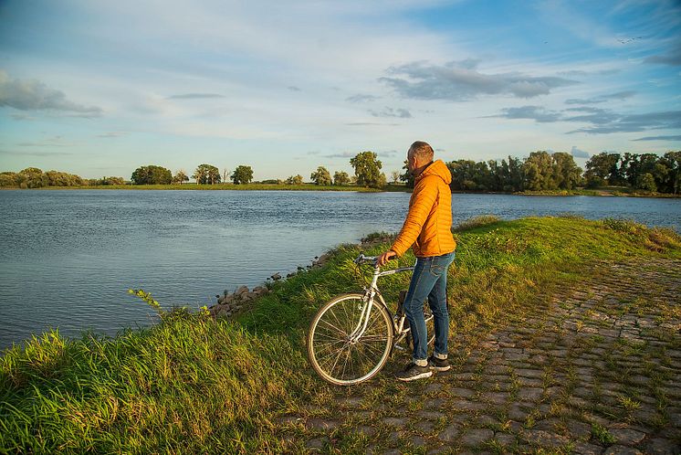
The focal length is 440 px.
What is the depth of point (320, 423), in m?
4.086
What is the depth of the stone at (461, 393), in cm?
460.2
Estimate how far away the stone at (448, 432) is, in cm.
381.8
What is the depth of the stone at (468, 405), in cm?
431.2
